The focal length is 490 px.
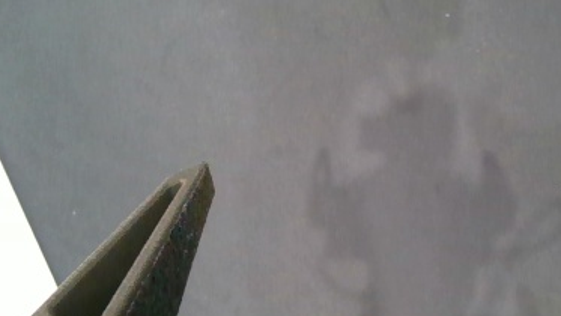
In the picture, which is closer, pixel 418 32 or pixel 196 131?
pixel 418 32

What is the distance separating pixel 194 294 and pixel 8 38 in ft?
0.699

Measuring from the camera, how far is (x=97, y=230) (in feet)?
1.224

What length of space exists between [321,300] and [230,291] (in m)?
0.066

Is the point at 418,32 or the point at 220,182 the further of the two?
the point at 220,182

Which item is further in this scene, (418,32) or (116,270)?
(418,32)

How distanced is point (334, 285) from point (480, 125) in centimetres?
14.8

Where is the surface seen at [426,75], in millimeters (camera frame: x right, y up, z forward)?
(92, 52, 302)

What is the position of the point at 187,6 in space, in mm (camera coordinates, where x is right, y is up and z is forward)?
(-57, 96, 333)

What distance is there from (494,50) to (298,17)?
12.4 cm

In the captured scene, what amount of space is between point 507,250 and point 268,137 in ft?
0.582

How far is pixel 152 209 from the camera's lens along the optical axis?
107mm

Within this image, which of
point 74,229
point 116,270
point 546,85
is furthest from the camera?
point 74,229

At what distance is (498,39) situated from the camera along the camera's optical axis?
0.288 meters

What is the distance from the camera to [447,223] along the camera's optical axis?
12.28 inches

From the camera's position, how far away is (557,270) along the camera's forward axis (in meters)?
0.297

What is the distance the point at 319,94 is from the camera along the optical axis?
32.1cm

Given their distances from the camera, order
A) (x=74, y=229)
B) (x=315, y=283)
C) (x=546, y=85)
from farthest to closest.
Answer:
(x=74, y=229)
(x=315, y=283)
(x=546, y=85)

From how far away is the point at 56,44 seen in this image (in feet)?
1.173

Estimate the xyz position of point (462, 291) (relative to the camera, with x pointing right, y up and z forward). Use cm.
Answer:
(12.5, -9.1, 31.5)

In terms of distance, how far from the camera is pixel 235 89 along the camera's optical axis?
0.334 m

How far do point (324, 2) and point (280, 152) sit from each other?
0.327 feet

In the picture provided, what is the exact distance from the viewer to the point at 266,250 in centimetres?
34.6
